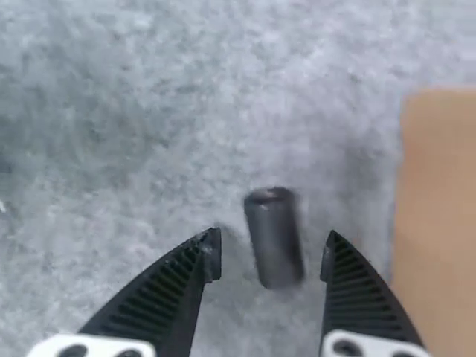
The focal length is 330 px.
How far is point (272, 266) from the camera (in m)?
0.125
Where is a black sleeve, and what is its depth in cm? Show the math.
Location: (271, 236)
Edges: (268, 188), (282, 288)
Size in pixels = √((282 − 268)² + (288 − 188)²) = 101 px
Real size ≈ 3.8 cm
Depth = focal length × real size ÷ size in pixels = 330 × 3.8 ÷ 101 = 12.4 cm
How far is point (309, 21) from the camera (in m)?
0.115
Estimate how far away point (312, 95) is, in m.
0.122
